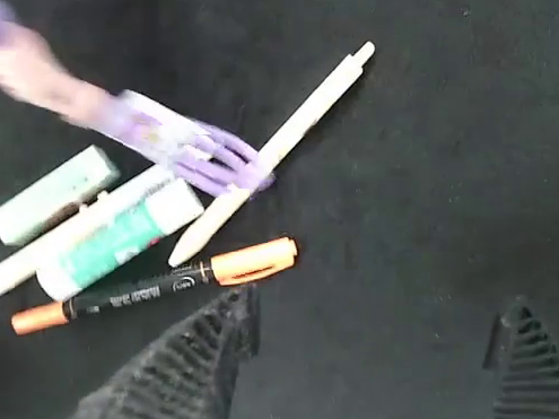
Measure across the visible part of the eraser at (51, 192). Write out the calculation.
True size ≈ 2.1 cm
Edges: (41, 178), (66, 215)
Apparent size = √((66 - 41)² + (215 - 178)²) = 45 px
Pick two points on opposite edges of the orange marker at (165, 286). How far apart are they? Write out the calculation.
True size ≈ 14.3 cm
Edges: (14, 328), (297, 251)
Apparent size = √((297 - 14)² + (328 - 251)²) = 293 px
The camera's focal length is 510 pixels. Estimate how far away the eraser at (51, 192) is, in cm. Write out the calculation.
Distance = focal length × true size / apparent size = 510 × 2.1 / 45 = 23.8 cm
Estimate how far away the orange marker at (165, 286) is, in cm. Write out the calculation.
Distance = focal length × true size / apparent size = 510 × 14.3 / 293 = 24.9 cm
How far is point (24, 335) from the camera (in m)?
0.257
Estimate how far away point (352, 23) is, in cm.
25.3
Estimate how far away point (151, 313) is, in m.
0.258
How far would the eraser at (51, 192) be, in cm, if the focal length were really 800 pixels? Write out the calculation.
Distance = focal length × true size / apparent size = 800 × 2.1 / 45 = 37.3 cm
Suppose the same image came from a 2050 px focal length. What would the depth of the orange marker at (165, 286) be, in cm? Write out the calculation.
Distance = focal length × true size / apparent size = 2050 × 14.3 / 293 = 100.1 cm
